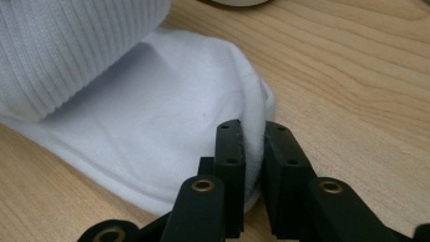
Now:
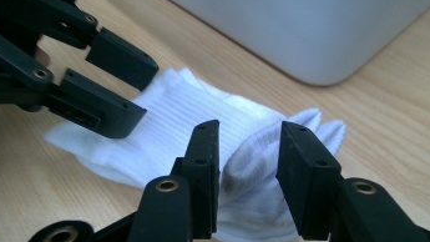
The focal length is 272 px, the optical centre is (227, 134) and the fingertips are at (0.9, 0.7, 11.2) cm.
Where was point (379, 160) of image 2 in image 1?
[326, 81]
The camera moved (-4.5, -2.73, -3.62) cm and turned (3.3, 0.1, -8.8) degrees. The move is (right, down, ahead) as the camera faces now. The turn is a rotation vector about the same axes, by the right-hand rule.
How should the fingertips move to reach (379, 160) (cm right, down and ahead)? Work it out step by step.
In image 1: (326, 81)
Lens distortion: small
Without the rotation = (326, 81) rotated by (-3.3, -0.1, 8.8) degrees = (330, 113)
Shift in x = 330 − 379 = -49 px
Pixels from centre = 330 − 227 = 103 px
Depth = (focal length × move right − pixels from centre × move ahead) / shift = (272 × (-4.5) − 103 × (-3.62)) / (-49) = (-1224 − (-372.86)) / (-49) = -851.14 / (-49) = 17.4 cm
Right of the camera = (x − centre x) × depth / focal length = (379 − 227) × 17.4 / 272 = 9.7 cm
Down from the camera = (y − centre y) × depth / focal length = (160 − 134) × 17.4 / 272 = 1.7 cm
Offset = (right, down, depth) − fingertips = (9.7, 1.7, 17.4) − (0.9, 0.7, 11.2) = (8.8, 1.0, 6.2) cm
If I closed now, would that point be between the fingertips? no
